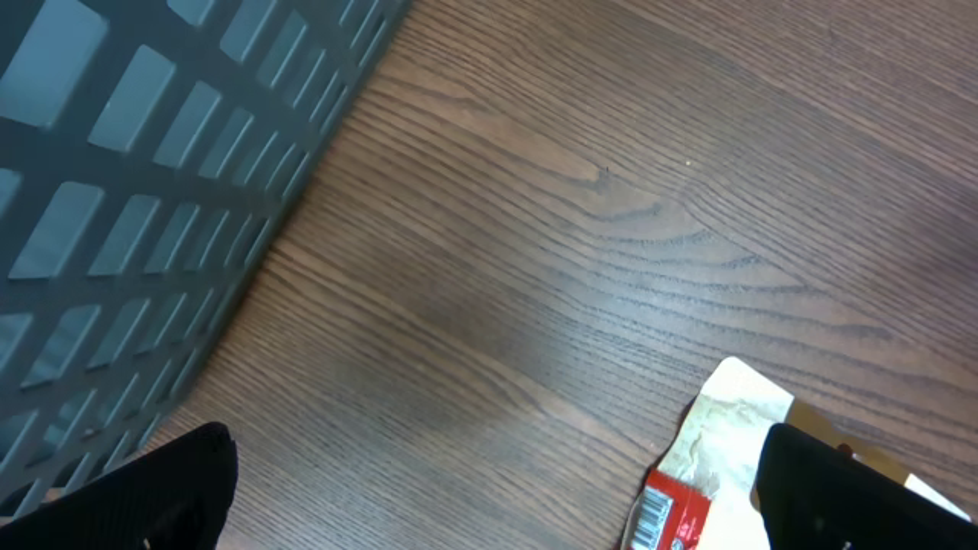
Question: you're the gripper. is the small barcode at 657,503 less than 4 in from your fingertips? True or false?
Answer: false

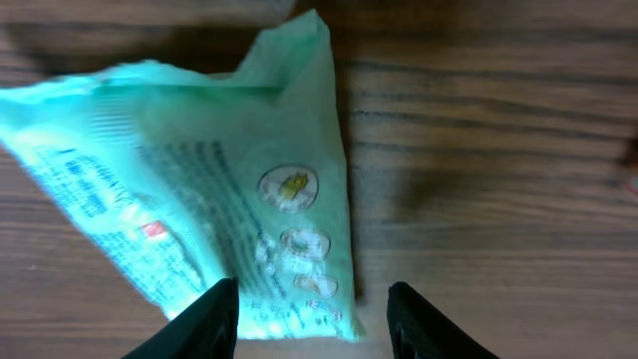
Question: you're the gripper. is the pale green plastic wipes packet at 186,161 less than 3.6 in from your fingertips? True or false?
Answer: true

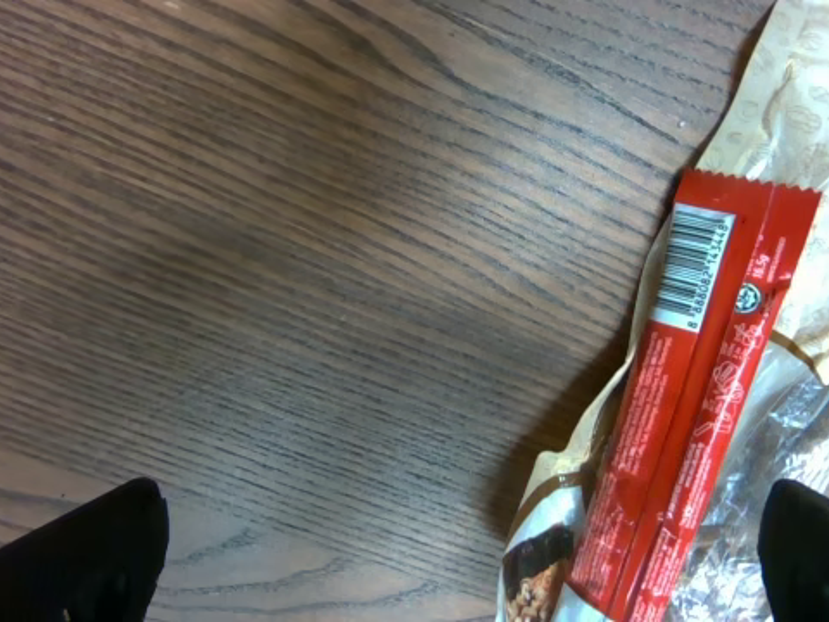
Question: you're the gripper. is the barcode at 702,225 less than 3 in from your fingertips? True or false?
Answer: false

